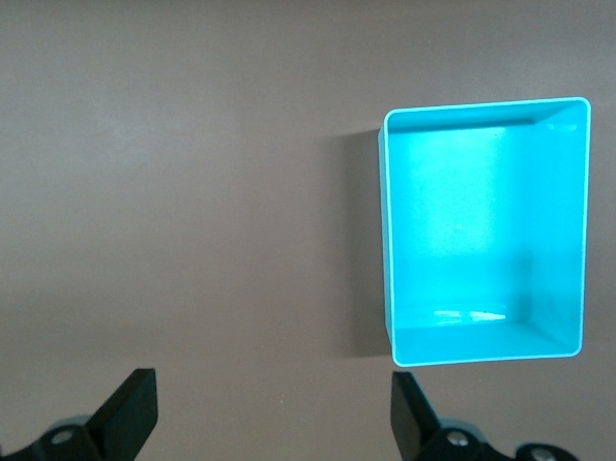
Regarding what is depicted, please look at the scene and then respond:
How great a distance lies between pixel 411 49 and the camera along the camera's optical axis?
0.553 m

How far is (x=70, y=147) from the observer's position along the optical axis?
574 mm

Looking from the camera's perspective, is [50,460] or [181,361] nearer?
[50,460]

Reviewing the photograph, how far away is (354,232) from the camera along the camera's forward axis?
59.0 cm

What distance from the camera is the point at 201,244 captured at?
59.3cm

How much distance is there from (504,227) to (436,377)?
25.2 centimetres

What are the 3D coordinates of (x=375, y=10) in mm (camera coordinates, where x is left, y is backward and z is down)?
(-92, -547, -300)

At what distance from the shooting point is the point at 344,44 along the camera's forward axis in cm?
55.3

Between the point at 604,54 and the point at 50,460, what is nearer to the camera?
the point at 50,460

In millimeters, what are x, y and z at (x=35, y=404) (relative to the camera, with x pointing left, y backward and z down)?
(437, -630, 280)

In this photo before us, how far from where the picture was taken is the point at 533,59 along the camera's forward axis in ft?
1.819

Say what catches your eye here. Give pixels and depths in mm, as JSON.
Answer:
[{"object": "bin", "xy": [385, 233], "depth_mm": 550}]

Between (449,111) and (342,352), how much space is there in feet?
1.239

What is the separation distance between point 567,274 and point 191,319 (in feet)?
1.745

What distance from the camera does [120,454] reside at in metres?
0.119

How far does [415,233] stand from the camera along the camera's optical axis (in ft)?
1.935

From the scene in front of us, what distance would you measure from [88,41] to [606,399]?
0.940m

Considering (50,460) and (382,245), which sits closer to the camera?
(50,460)
